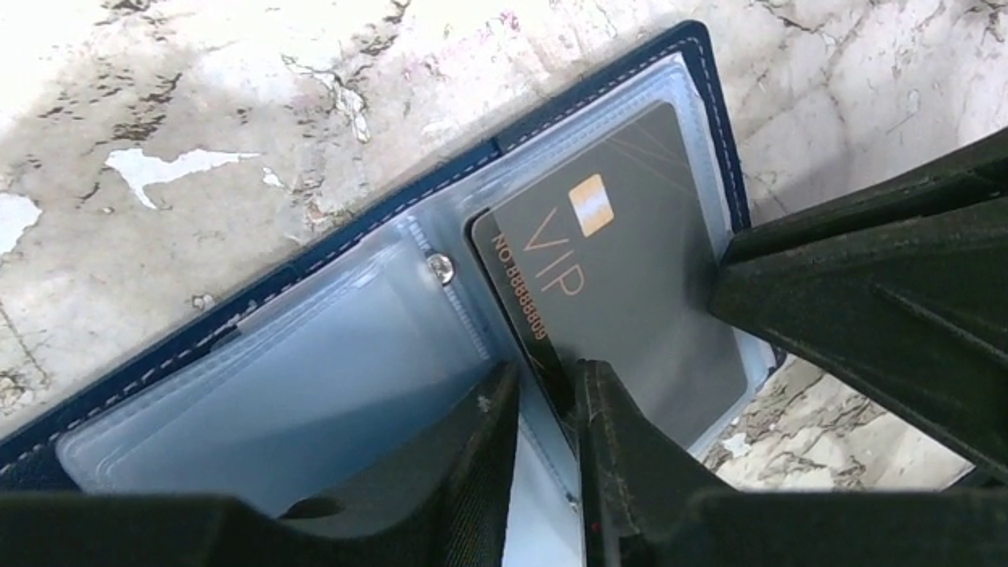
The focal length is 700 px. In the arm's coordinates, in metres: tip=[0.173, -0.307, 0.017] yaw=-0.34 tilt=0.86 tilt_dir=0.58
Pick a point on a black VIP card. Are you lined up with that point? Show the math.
Black VIP card: at (595, 244)
Going straight down, the gripper lands at: (539, 370)
Gap right in the image ≈ 0.015 m
Gap up in the image ≈ 0.026 m
Image right, in the arm's axes = (cos(yaw), sin(yaw)) = (cos(-0.34), sin(-0.34)) = (0.943, -0.333)
Image up, in the arm's axes = (-sin(yaw), cos(yaw)) = (0.333, 0.943)
Move = gap right × image right + gap up × image up = 0.015 × (0.943, -0.333) + 0.026 × (0.333, 0.943) = (0.023, 0.020) m
New position = tip + move = (0.173, -0.307) + (0.023, 0.020) = (0.196, -0.287) m
Length of the move = √(0.023² + 0.020²) = 0.030 m
Lined up (within 0.02 m)? 0.030 ≥ 0.02, so no
